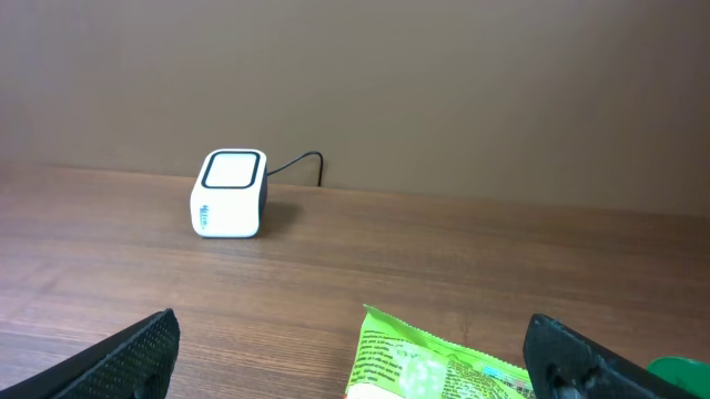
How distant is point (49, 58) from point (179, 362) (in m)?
0.62

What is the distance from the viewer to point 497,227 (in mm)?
529

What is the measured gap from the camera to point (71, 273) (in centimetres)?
40.7

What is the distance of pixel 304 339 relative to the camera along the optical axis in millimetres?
331

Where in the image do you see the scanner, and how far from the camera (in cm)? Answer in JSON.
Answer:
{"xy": [231, 194], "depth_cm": 46.7}

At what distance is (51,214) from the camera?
52.9cm

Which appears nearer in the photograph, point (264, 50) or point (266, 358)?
point (266, 358)

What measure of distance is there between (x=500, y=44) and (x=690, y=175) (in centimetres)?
37.0

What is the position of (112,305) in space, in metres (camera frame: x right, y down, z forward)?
(-0.243, 0.109, 0.363)

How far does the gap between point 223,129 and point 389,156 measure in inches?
11.66

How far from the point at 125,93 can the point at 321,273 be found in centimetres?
49.8

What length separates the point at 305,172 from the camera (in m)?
0.65

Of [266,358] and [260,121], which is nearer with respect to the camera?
[266,358]

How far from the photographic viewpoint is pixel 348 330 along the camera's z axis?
0.34 metres

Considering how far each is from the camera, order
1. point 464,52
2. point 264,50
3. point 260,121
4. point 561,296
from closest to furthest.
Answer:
point 561,296 < point 464,52 < point 264,50 < point 260,121

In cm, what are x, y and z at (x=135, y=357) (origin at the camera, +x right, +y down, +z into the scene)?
(-4.6, 3.4, 7.6)

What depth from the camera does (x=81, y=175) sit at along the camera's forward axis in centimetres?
66.7

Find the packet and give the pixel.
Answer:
(432, 366)

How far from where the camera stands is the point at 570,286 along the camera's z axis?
1.346ft
